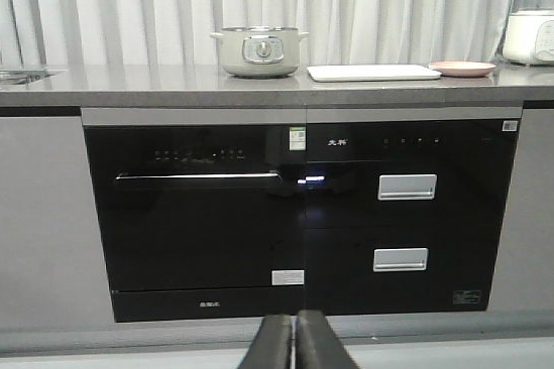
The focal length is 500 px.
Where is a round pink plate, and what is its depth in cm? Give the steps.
Position in the image: (461, 69)
Edges: (431, 69), (492, 69)
Size in the image = 492 - 431 = 61 px
True size ≈ 17.4 cm
Depth = focal length * true size / size in the image = 500 * 17.4 / 61 = 142.6 cm
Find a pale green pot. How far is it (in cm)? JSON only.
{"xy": [260, 47], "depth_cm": 142.4}
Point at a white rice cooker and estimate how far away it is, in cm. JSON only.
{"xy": [539, 35], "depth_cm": 167.4}
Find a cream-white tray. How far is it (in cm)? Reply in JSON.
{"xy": [373, 73], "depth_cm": 152.2}
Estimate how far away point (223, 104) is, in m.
1.30
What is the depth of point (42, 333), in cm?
156.6
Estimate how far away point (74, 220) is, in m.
1.41
